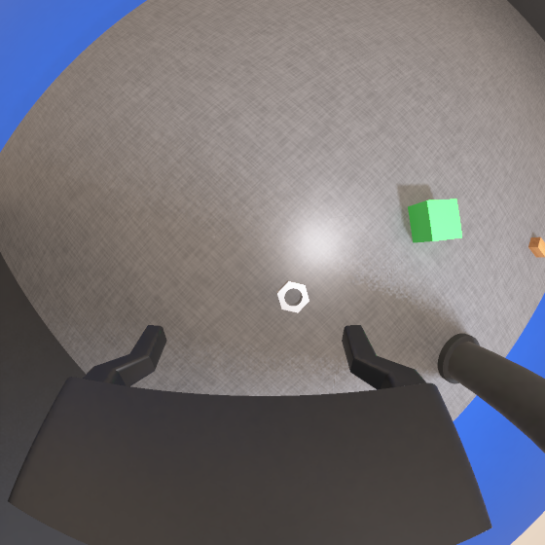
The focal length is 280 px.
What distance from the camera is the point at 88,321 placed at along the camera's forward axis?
0.384 m

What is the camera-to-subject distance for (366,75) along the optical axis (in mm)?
376

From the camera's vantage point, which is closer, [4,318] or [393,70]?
[4,318]

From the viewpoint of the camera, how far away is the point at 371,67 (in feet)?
1.230

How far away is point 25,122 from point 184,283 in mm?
502

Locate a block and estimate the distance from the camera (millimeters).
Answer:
(537,247), 378 millimeters

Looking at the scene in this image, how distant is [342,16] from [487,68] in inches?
13.96

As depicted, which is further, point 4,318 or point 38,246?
point 38,246

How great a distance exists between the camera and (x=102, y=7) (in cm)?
90.5

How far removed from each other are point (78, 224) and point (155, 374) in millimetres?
272

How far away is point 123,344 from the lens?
0.388 m

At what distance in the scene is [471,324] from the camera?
1.333 feet

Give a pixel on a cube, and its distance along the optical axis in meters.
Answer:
(435, 220), 0.336 meters

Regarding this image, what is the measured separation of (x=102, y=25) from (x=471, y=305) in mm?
2007

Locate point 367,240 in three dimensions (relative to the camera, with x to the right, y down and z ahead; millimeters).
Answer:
(139, -46, 391)

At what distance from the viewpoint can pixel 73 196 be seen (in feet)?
1.220

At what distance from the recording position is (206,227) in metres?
0.383

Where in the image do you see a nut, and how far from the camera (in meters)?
(299,303), 0.377 meters

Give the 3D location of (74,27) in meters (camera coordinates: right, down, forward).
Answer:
(-1.191, -1.471, 0.907)
